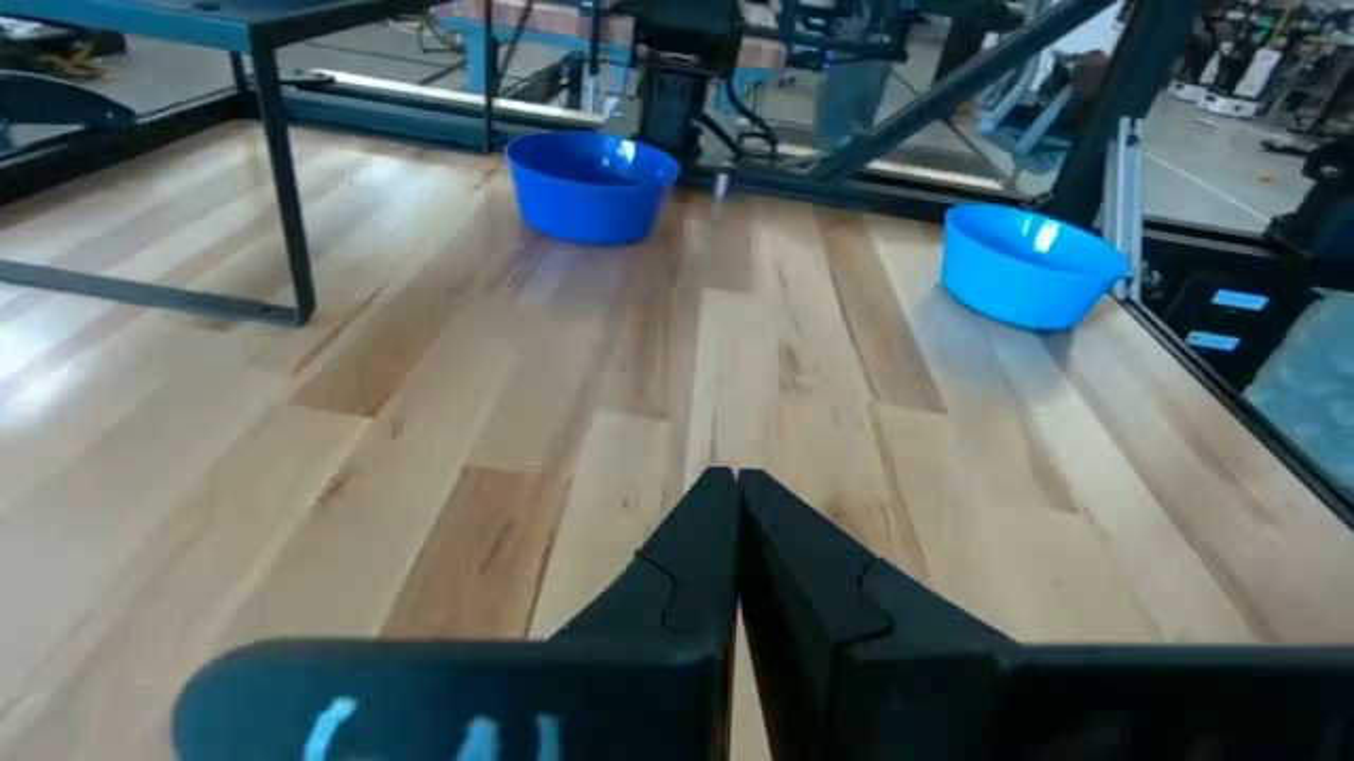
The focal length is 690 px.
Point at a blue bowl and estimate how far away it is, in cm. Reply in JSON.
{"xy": [604, 193], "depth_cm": 43.5}
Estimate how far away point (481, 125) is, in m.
0.582
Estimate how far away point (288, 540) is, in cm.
22.9
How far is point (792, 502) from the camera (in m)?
0.092
